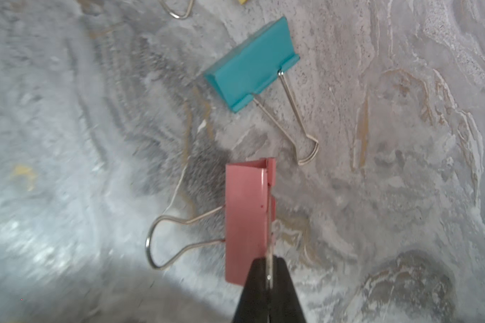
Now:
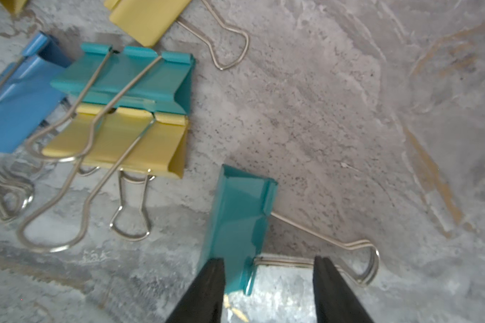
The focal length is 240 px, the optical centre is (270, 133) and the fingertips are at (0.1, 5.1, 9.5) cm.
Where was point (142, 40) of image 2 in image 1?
out of view
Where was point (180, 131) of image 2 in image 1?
out of view
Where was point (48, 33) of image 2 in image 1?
out of view
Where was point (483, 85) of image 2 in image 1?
[404, 106]
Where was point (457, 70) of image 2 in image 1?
[399, 90]
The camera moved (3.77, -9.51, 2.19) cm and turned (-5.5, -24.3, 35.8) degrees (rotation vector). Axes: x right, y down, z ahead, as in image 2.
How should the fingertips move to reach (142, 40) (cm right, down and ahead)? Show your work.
Same point in image 1: out of view, so can't triangulate
Depth by eye ~ 10.6 cm
Right of the camera ~ -5.6 cm
Down from the camera ~ -3.8 cm
From the fingertips = (right, down, depth) - fingertips = (-5.6, -3.8, 10.6) - (0.1, 5.1, 9.5) = (-5.7, -8.9, 1.1) cm
Would closing now pinch that exact spot? no
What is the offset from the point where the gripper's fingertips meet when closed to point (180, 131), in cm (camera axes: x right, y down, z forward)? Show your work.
Same point in image 1: out of view, so can't triangulate
Depth by eye ~ 10.6 cm
Right of the camera = (x - centre x) * depth / focal length = (180 - 270) * 10.6 / 240 = -4.0 cm
Down from the camera = (y - centre y) * depth / focal length = (131 - 133) * 10.6 / 240 = -0.1 cm
From the fingertips = (right, down, depth) - fingertips = (-4.0, -0.1, 10.6) - (0.1, 5.1, 9.5) = (-4.1, -5.2, 1.1) cm
Would closing now pinch that exact spot? no
